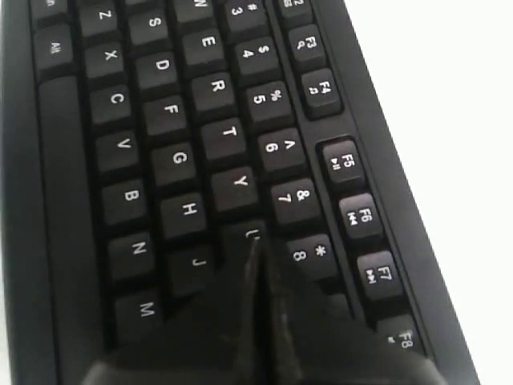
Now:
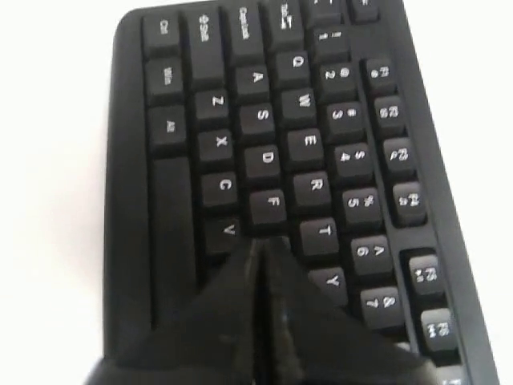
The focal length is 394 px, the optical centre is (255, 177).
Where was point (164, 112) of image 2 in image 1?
[49, 34]
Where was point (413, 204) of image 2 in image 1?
[325, 91]
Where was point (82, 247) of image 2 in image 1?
out of view
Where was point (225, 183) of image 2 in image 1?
[117, 98]
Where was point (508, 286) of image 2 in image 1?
[450, 175]
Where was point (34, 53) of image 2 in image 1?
out of view
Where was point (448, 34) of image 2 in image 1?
out of view
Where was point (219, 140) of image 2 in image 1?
[108, 55]
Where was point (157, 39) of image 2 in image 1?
out of view
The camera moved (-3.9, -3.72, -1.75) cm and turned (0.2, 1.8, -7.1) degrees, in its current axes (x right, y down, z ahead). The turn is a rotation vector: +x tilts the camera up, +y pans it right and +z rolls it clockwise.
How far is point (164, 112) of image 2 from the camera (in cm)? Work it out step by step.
Same point in image 1: (49, 34)
Lens distortion: small
Corrected for the turn = (49, 34) rotated by (-0.2, -1.8, 7.1) degrees = (53, 8)
Shift in x = 53 - 164 = -111 px
Pixels from centre = 53 - 255 = -202 px
Depth = (focal length * move right - pixels from centre * move ahead) / shift = (394 * (-3.9) - (-202) * (-1.75)) / (-111) = (-1536.6 - 353.5) / (-111) = -1890.1 / (-111) = 17.0 cm
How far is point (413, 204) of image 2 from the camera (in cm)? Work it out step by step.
Same point in image 1: (325, 91)
Lens distortion: small
Corrected for the turn = (325, 91) rotated by (-0.2, -1.8, 7.1) degrees = (322, 101)
Shift in y = 101 - 204 = -103 px
Pixels from centre = 101 - 177 = -76 px
Depth = (focal length * move down - pixels from centre * move ahead) / shift = (394 * (-3.72) - (-76) * (-1.75)) / (-103) = (-1465.68 - 133) / (-103) = -1598.68 / (-103) = 15.5 cm
